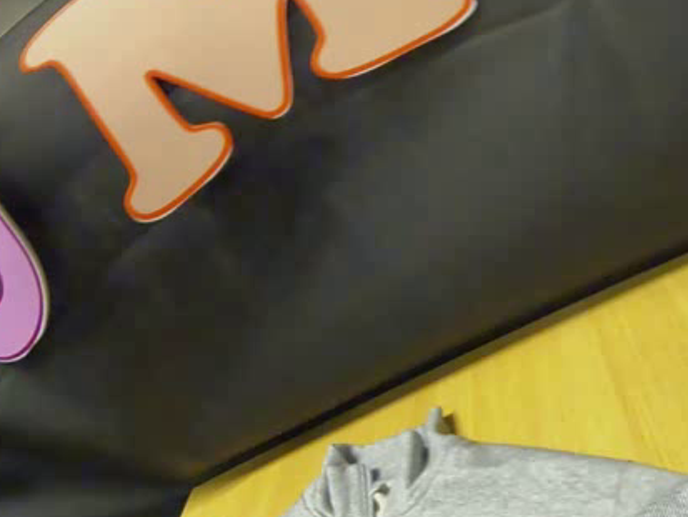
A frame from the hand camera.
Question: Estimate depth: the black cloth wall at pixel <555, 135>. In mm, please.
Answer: approximately 460 mm

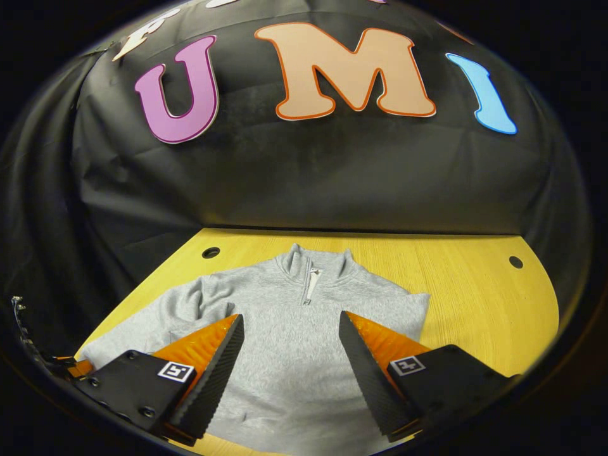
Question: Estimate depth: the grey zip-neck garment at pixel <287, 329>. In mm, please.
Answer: approximately 287 mm

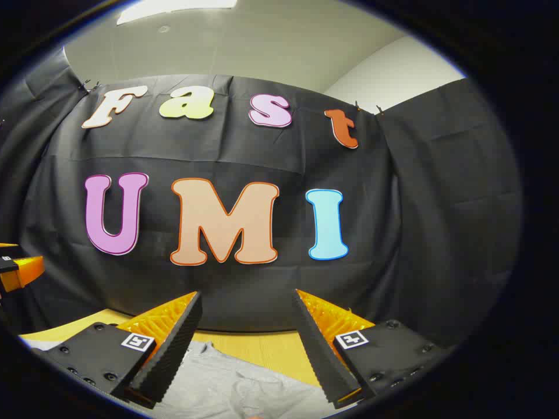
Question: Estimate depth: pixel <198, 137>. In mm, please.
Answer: approximately 627 mm

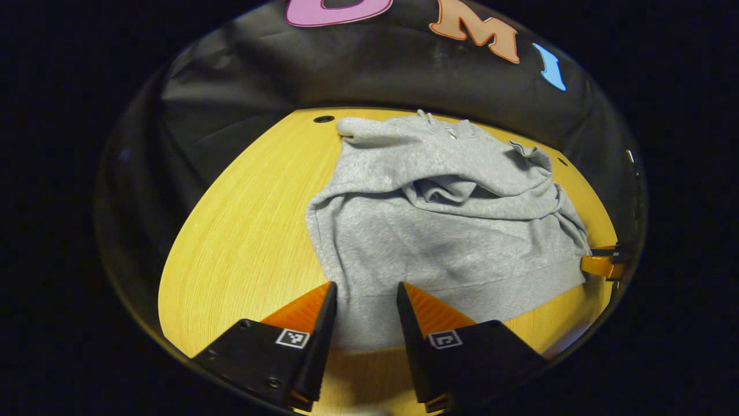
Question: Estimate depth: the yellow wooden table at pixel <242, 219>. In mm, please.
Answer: approximately 185 mm

